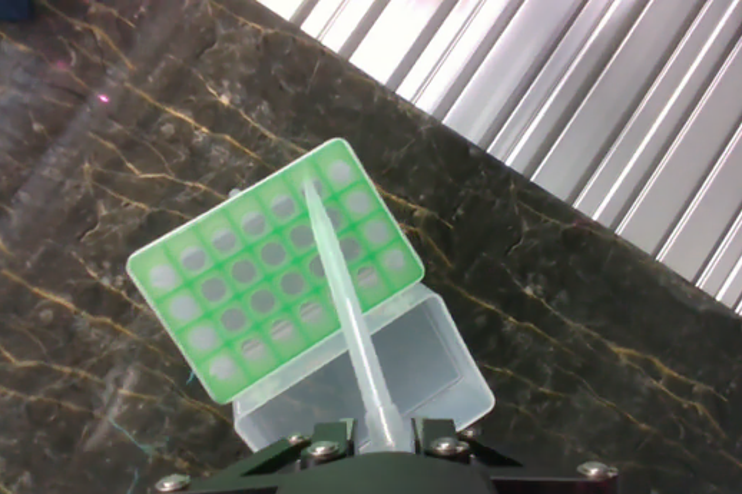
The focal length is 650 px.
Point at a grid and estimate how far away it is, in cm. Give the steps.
Pixel: (228, 277)
Opposite edges: (170, 334), (381, 200)
Apparent span = √((381 − 170)² + (334 − 200)²) = 250 px
Actual span ≈ 12.2 cm
Depth = focal length × actual span ÷ apparent span = 650 × 12.2 ÷ 250 = 31.7 cm
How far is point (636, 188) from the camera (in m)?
0.497
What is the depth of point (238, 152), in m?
0.449
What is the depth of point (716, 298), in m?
0.508
